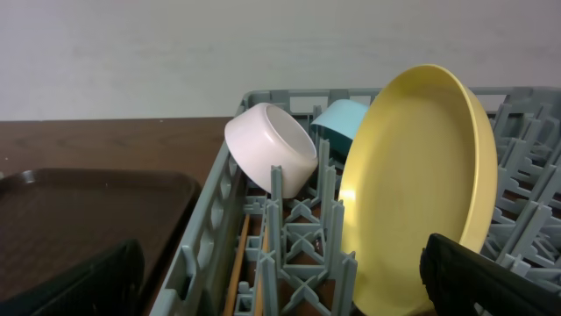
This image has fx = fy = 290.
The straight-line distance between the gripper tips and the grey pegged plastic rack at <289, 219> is 23.7 cm.
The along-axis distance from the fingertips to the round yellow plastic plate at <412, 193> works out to 12.0 cm.
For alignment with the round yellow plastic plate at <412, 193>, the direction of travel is right.
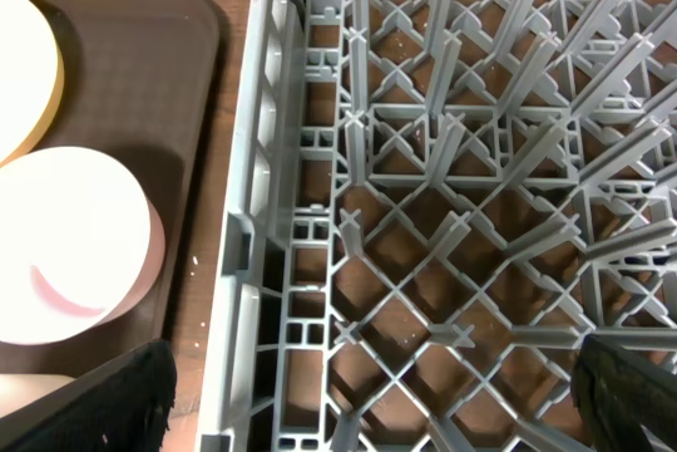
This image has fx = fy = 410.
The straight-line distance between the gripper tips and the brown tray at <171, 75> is 31.3 cm.
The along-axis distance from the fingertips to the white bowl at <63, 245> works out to 17.6 cm.
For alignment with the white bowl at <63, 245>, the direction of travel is left.
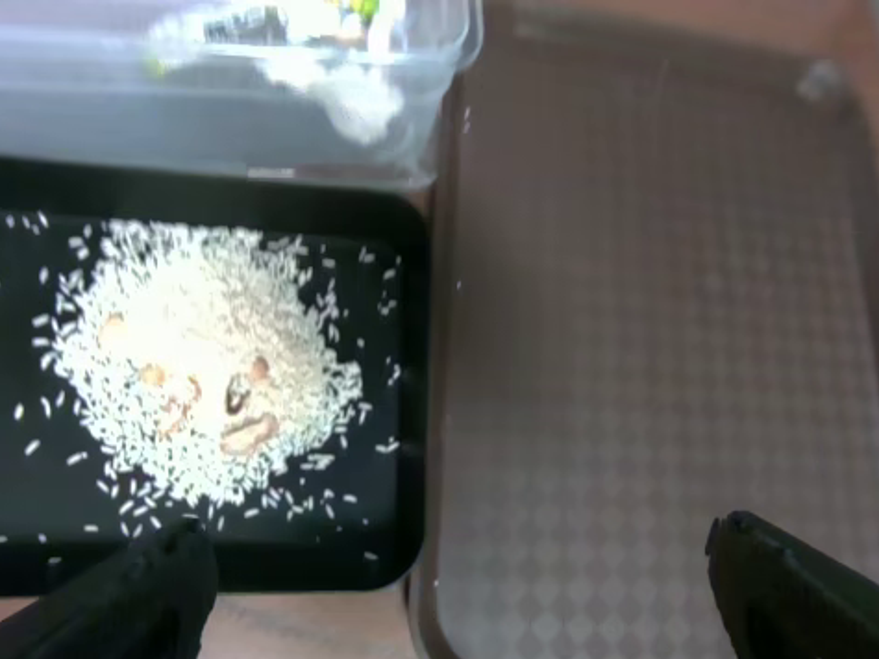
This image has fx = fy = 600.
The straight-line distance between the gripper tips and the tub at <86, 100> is 27.5 cm.
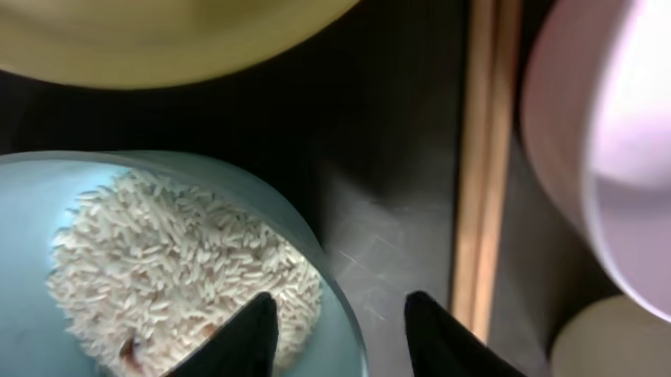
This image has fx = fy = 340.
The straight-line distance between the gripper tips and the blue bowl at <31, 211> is 9.5 cm.
